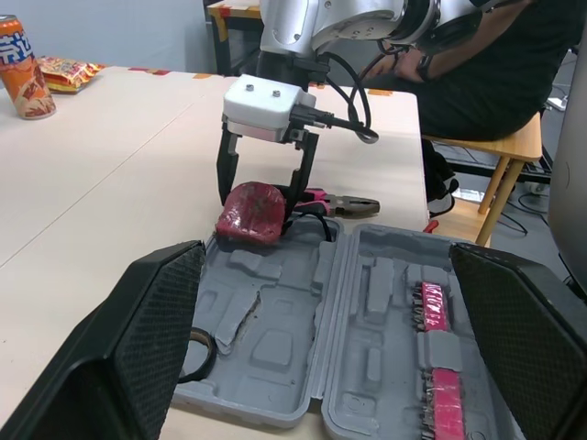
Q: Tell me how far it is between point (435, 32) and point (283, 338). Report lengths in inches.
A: 12 in
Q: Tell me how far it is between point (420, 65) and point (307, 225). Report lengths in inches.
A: 30 in
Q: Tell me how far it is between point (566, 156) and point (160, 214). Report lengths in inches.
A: 15 in
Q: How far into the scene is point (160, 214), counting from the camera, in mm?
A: 395 mm
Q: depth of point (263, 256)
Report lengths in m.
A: 0.34 m
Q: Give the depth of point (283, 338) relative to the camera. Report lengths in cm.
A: 27 cm
